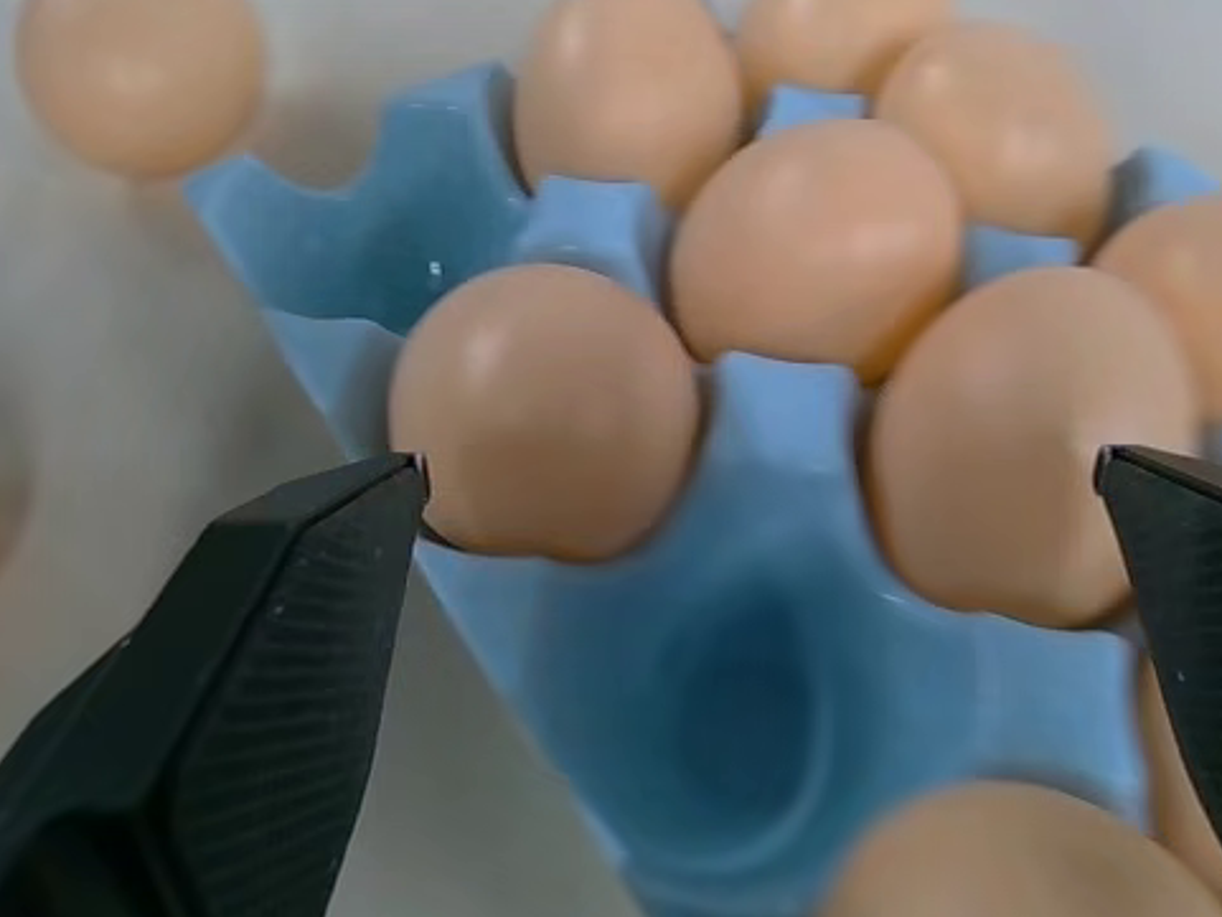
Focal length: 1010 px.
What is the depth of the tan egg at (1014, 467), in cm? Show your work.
Real size ~ 4.7 cm
Endpoints: (948, 605), (1106, 278)
Size in the image = sqrt((1106 - 948)**2 + (605 - 278)**2) = 363 px
Depth = focal length * real size / size in the image = 1010 * 4.7 / 363 = 13.1 cm
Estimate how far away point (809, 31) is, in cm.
18.3
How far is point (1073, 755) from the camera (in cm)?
10.4
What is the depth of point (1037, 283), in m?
0.130
